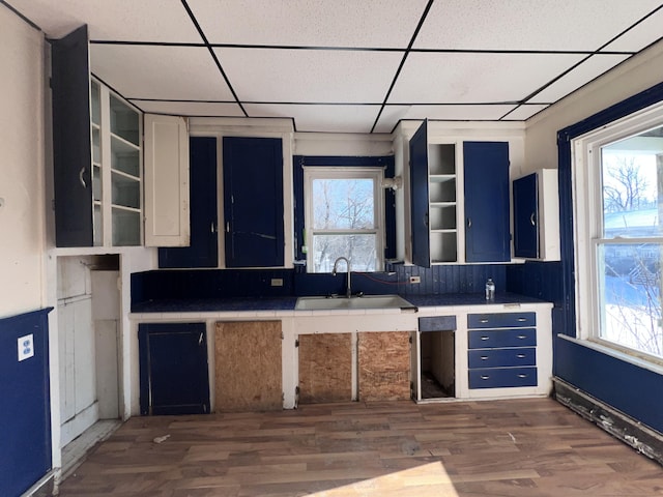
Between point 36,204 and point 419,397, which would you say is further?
point 419,397

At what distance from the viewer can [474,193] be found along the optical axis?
2.90m

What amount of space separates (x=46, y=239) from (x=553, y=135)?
3.68 meters

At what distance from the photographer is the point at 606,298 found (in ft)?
7.84

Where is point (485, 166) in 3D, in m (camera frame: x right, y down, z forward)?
(1.43, -0.77, 2.91)

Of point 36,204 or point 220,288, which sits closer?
point 36,204

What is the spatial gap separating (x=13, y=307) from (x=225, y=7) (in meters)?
1.77

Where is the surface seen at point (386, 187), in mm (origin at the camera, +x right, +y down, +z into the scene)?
(563, -615, 3172)

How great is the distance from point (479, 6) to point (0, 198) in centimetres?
243

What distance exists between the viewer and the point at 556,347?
105 inches

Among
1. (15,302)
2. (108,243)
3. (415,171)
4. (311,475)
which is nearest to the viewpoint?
(15,302)

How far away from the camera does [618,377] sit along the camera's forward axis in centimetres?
213

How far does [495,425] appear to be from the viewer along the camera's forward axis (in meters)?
2.32

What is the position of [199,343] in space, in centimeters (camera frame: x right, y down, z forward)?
(-106, 76, 251)

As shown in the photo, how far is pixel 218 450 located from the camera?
2.08m

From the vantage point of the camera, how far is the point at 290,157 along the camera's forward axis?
2854 mm

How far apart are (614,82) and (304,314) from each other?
2.73m

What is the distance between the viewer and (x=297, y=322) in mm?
2576

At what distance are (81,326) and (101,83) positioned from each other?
1.75 meters

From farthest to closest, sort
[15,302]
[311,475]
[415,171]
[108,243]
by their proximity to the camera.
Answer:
[415,171] → [108,243] → [311,475] → [15,302]

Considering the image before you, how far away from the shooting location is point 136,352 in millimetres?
2496

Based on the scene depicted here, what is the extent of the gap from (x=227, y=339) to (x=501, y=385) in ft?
7.68
